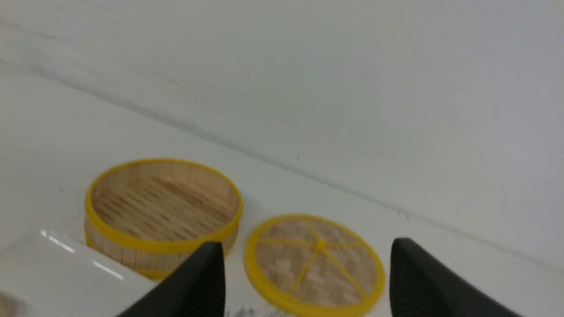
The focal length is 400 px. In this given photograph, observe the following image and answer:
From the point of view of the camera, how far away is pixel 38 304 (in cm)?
46.4

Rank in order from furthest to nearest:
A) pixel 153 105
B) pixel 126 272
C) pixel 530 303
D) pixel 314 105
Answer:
pixel 153 105, pixel 314 105, pixel 530 303, pixel 126 272

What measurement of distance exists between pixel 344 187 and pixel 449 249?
23.6 cm

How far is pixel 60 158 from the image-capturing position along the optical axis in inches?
28.63

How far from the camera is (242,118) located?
0.874 m

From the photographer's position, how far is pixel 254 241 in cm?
61.9

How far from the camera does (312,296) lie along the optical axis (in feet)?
1.792

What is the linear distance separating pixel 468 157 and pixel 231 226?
454mm

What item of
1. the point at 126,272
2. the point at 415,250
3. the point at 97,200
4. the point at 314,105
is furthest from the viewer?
the point at 314,105

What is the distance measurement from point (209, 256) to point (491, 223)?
79.0 centimetres

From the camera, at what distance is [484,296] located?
0.275ft

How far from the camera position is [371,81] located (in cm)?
74.2

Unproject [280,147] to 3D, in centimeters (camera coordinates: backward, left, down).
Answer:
(-86.8, 2.1, -4.1)

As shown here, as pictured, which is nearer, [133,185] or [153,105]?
[133,185]

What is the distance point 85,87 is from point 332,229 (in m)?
0.729

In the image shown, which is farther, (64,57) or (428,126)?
(64,57)

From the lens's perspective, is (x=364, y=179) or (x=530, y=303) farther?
(x=364, y=179)

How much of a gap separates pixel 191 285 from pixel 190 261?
13 millimetres

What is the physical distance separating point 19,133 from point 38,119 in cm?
6.7

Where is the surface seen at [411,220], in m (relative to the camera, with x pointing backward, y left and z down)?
(-0.805, -0.243, 0.110)

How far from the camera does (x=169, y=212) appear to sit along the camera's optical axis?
2.047ft

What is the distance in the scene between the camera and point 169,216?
2.026ft

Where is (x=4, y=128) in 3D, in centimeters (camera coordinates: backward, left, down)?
(-77.0, 55.0, -7.2)
